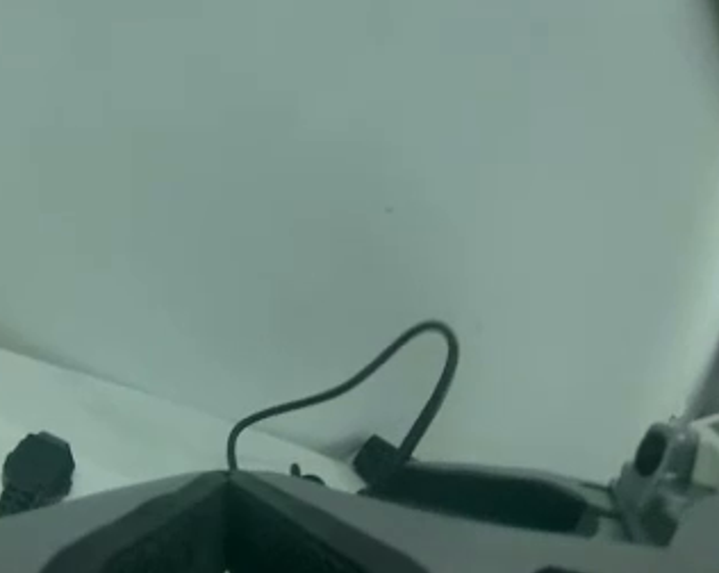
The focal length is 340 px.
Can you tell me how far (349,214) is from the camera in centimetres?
27.2

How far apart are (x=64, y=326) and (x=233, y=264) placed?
0.451ft

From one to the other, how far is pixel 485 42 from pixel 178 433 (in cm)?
42.5

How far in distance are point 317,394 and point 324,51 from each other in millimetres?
285

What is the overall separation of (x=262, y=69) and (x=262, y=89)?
0.045 ft

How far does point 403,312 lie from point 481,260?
101 mm

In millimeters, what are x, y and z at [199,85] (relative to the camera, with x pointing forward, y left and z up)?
(185, 91, 132)

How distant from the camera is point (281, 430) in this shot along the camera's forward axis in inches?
12.53

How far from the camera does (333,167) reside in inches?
9.93

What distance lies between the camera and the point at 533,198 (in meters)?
0.380

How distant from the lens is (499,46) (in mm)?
296

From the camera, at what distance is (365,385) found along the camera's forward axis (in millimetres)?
345

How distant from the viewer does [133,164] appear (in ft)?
0.588

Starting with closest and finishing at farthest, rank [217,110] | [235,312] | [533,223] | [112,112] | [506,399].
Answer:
[112,112], [217,110], [235,312], [533,223], [506,399]

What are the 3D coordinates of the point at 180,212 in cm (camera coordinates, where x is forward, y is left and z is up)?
(20.6, 11.5, 5.2)

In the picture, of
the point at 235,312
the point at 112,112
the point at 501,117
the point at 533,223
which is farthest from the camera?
the point at 533,223

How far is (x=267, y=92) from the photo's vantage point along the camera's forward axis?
21.0 centimetres

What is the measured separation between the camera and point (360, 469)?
0.347 m

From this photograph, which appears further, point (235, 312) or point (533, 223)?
point (533, 223)

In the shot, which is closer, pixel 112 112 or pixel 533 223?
pixel 112 112

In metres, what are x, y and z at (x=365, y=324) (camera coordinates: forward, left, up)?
(0.318, -0.006, -0.033)

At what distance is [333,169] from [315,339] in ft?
0.463

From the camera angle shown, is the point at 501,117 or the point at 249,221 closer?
the point at 249,221
